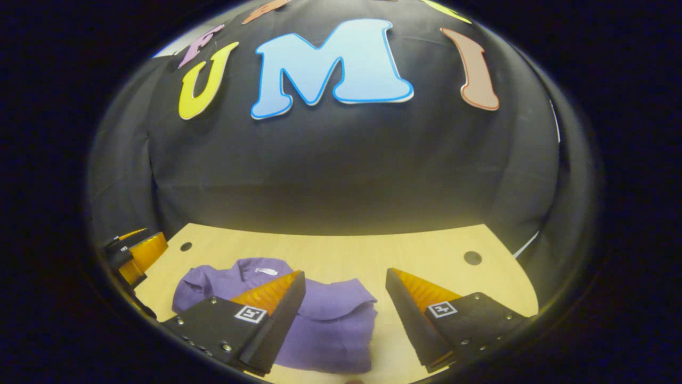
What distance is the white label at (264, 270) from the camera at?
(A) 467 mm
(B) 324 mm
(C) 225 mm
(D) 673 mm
B
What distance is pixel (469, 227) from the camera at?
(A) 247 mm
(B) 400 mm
B
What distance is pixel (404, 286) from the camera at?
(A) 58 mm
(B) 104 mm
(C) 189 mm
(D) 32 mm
B
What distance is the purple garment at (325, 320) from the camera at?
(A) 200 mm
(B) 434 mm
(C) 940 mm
A
